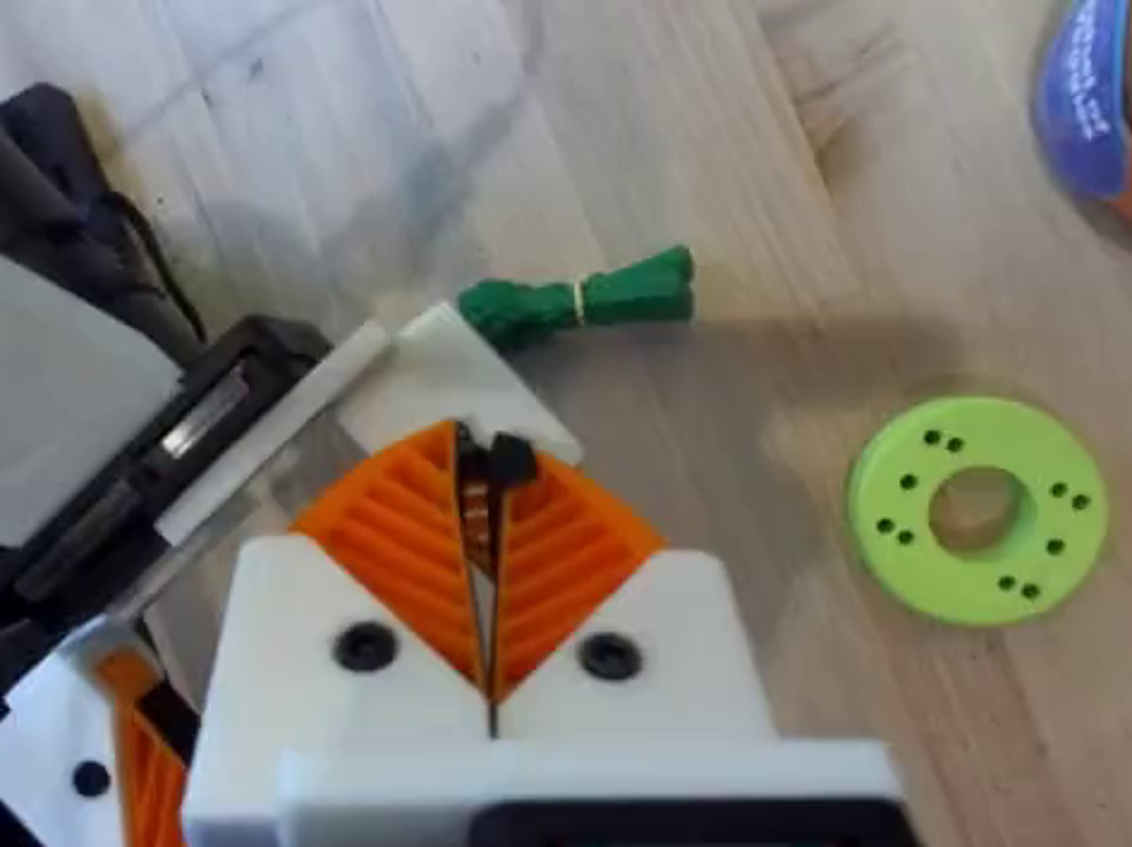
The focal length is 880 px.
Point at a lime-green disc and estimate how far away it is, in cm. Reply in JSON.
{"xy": [972, 508], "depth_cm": 34.8}
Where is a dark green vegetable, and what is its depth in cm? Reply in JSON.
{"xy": [580, 302], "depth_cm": 34.6}
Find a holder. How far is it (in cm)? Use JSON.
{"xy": [465, 360], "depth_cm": 21.0}
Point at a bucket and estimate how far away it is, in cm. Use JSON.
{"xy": [1130, 96], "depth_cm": 25.4}
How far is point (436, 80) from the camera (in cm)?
37.3
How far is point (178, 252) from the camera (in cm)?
40.3
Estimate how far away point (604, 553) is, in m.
0.165
